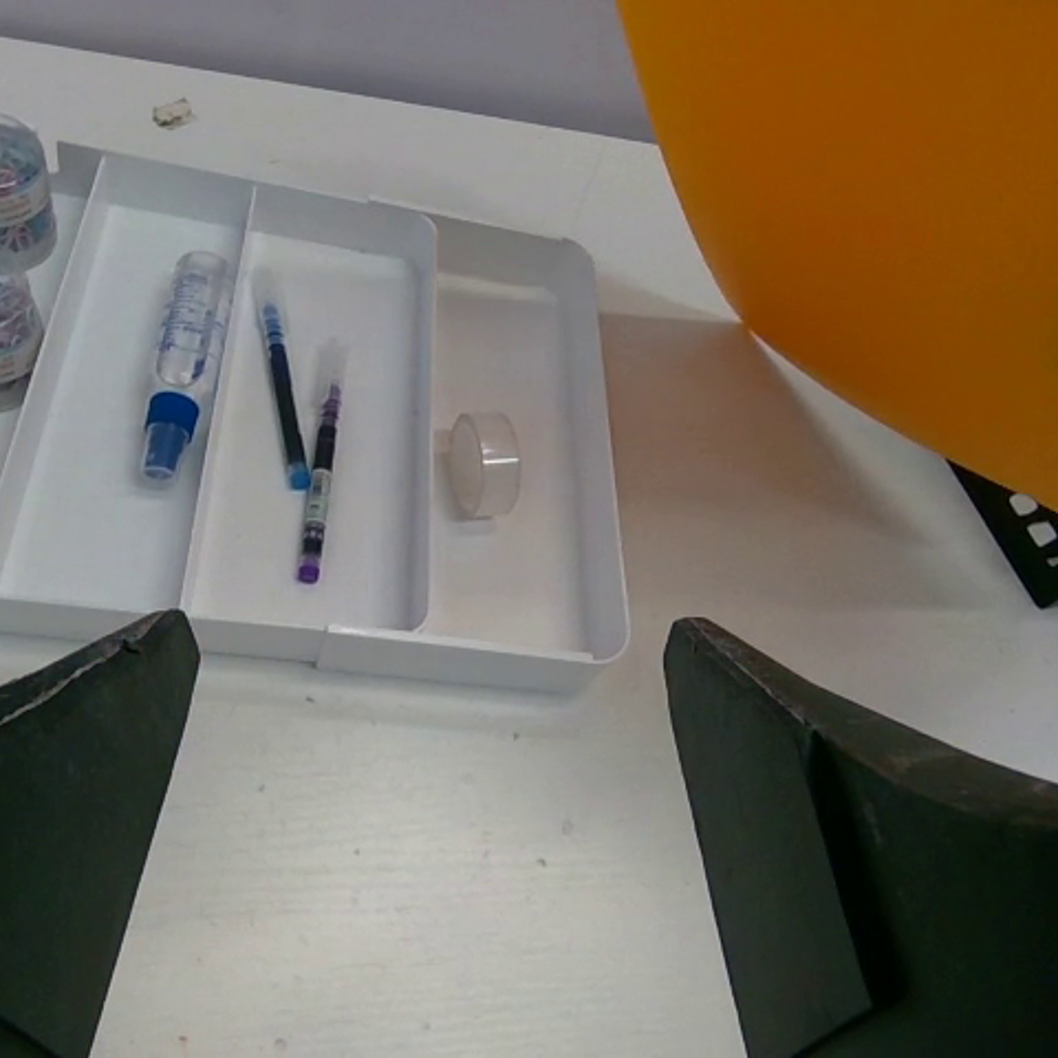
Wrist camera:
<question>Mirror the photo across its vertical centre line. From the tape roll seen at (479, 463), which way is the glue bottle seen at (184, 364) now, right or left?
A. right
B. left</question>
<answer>A</answer>
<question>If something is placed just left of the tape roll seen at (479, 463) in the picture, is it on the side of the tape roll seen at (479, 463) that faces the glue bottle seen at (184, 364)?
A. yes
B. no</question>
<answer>A</answer>
